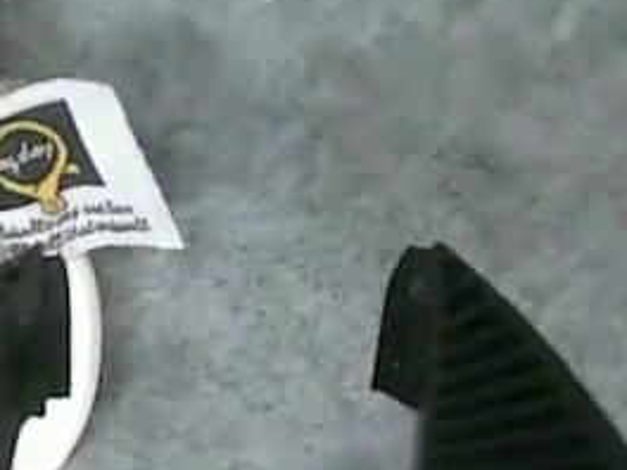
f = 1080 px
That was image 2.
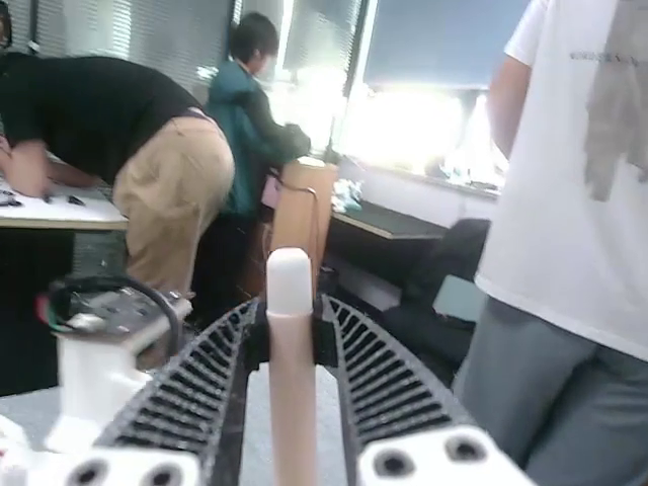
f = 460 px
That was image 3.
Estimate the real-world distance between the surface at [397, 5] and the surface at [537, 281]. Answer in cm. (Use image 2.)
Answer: 4.8 cm
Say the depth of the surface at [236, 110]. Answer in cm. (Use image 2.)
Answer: 14.7 cm
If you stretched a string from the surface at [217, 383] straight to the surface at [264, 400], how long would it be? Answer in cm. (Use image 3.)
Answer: 59.7 cm
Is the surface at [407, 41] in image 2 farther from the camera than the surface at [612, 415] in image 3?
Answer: no
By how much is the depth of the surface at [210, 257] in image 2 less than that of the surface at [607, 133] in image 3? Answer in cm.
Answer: 42.5 cm
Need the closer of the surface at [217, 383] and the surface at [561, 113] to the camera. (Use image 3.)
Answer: the surface at [217, 383]
